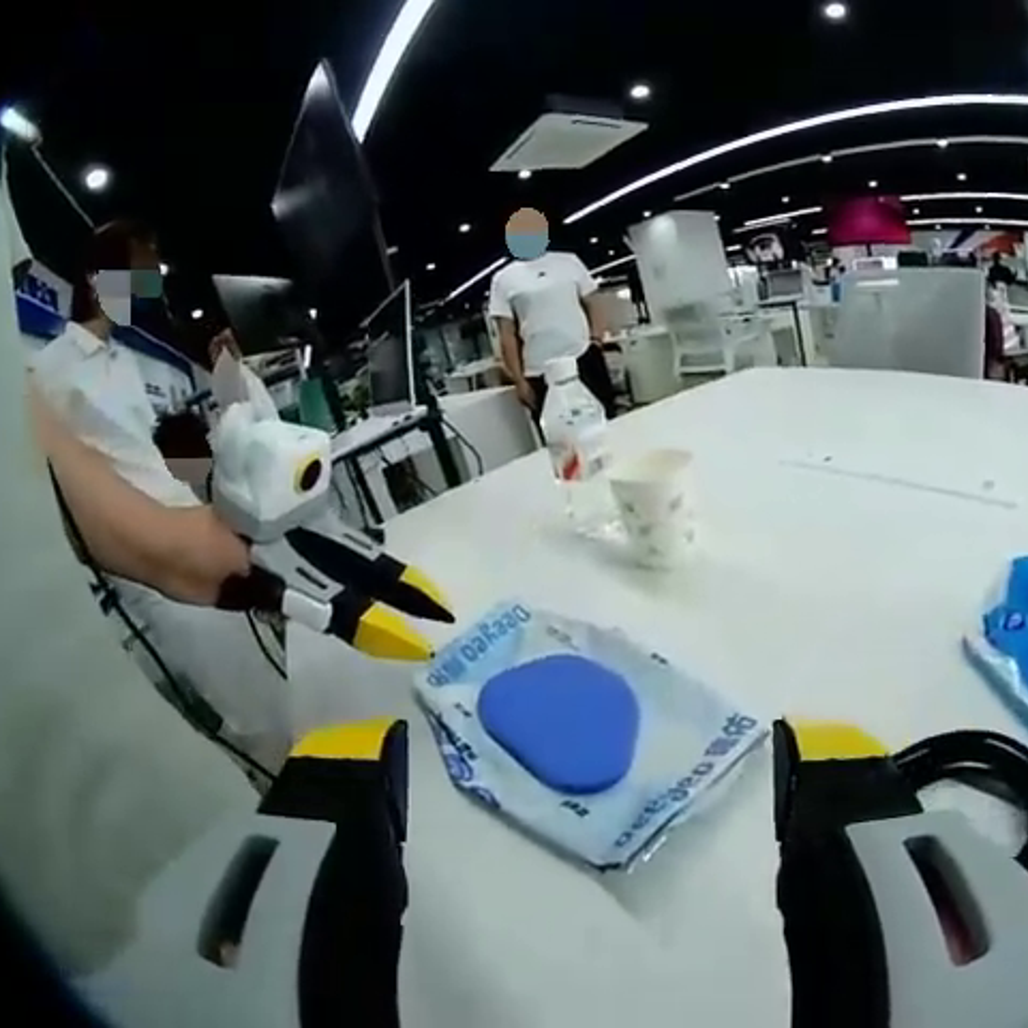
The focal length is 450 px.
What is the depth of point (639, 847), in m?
0.160
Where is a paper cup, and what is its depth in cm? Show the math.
Pixel: (649, 482)
Opposite edges: (620, 511), (692, 506)
Size in pixels = sqrt((692 - 620)**2 + (511 - 506)**2) = 72 px
Physical size ~ 5.7 cm
Depth = focal length * physical size / size in pixels = 450 * 5.7 / 72 = 35.6 cm
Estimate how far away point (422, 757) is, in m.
0.242
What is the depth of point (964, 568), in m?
0.246
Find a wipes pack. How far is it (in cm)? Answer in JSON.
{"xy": [568, 727], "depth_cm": 23.9}
